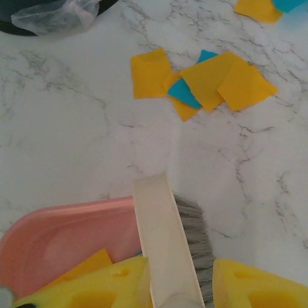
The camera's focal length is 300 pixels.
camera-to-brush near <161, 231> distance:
167 mm.
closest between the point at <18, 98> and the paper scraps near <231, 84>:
The paper scraps near <231, 84>.
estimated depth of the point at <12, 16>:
337 mm.
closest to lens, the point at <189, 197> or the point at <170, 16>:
The point at <189, 197>.
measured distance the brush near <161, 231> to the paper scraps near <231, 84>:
167 mm.
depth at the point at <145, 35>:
324 mm.
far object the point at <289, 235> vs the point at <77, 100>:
The point at <77, 100>.
